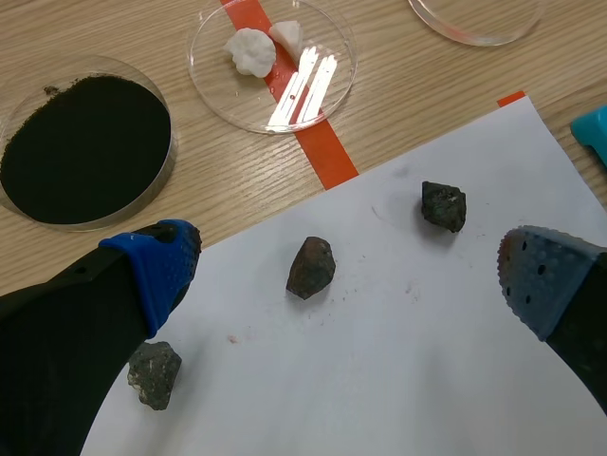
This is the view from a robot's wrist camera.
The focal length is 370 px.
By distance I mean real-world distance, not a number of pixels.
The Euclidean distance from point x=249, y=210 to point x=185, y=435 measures 0.10m.
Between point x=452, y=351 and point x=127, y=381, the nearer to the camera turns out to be point x=127, y=381.
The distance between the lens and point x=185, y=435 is 0.16m.
